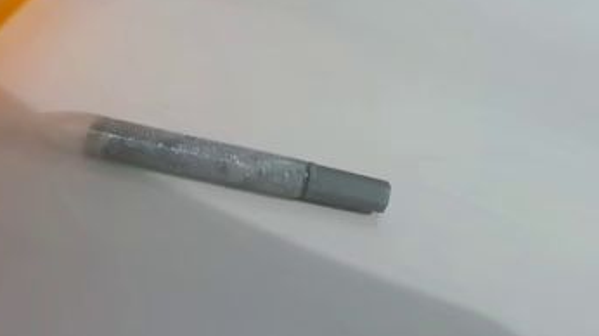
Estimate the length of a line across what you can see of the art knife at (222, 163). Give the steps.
Actual span: about 11.2 cm
Edges: (85, 134), (388, 200)
Apparent span = sqrt((388 - 85)^2 + (200 - 134)^2) = 310 px
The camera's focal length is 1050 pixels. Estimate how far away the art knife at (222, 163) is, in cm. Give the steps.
Depth = focal length * actual span / apparent span = 1050 * 11.2 / 310 = 37.9 cm
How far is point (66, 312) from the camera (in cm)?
31.7
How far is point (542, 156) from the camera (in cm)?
45.9
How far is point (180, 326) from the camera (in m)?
0.325
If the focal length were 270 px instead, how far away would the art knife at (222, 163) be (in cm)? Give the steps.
Depth = focal length * actual span / apparent span = 270 * 11.2 / 310 = 9.8 cm
